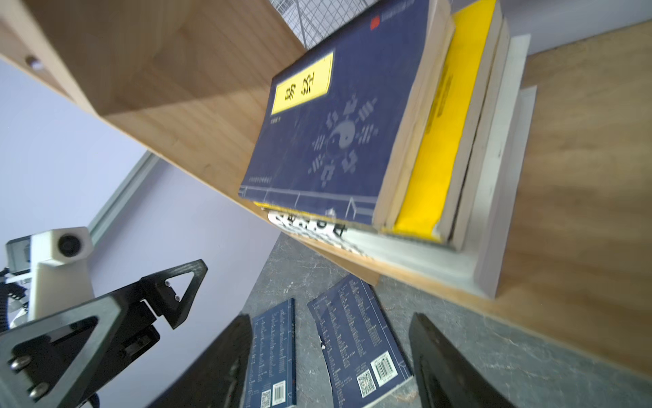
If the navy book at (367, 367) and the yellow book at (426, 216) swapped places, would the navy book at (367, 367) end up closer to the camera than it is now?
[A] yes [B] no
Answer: A
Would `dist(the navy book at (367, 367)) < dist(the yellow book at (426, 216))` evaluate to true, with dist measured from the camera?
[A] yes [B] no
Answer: B
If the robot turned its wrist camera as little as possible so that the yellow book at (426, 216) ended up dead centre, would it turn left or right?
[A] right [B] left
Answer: A
